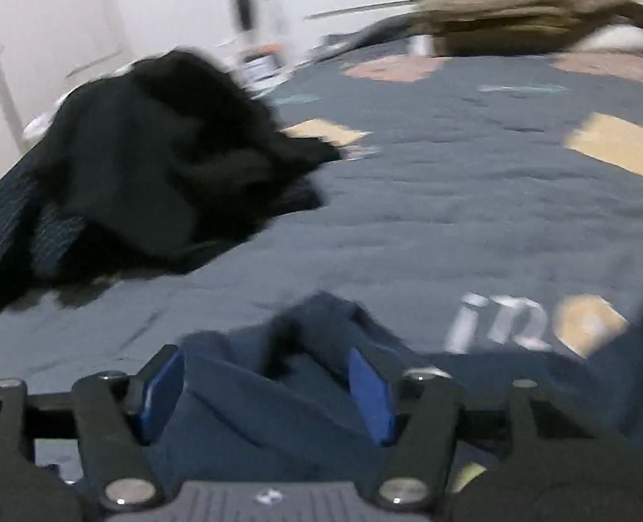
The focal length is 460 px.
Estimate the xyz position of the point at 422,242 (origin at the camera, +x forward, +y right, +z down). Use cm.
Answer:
(45.4, 9.9, -1.8)

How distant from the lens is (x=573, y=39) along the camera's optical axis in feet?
3.258

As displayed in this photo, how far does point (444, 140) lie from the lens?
673mm

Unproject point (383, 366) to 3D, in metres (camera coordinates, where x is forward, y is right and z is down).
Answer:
(0.112, 0.015, 0.026)

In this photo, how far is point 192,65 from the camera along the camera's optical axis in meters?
0.490

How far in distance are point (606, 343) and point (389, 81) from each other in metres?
0.900

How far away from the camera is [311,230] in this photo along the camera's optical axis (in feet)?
1.673

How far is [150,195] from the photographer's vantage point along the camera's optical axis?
491 mm

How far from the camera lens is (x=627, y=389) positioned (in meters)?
0.240

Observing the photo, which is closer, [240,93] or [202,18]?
[240,93]

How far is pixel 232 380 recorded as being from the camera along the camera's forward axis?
0.913ft

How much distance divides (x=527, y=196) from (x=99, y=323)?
48.2 centimetres

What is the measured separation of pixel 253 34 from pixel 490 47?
43.95 inches

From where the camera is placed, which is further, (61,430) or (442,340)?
(442,340)

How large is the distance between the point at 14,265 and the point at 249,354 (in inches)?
14.45

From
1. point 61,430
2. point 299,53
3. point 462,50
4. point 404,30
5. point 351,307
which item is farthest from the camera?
point 299,53

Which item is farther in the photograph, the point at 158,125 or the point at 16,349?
the point at 158,125

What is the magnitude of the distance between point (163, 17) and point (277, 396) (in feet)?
7.286

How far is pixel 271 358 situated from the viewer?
1.066ft

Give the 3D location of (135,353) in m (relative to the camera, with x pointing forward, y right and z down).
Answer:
(0.393, -0.165, 0.084)

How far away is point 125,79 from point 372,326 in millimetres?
428

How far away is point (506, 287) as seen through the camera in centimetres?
37.2

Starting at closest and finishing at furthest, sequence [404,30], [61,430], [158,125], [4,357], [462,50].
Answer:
[61,430], [4,357], [158,125], [462,50], [404,30]
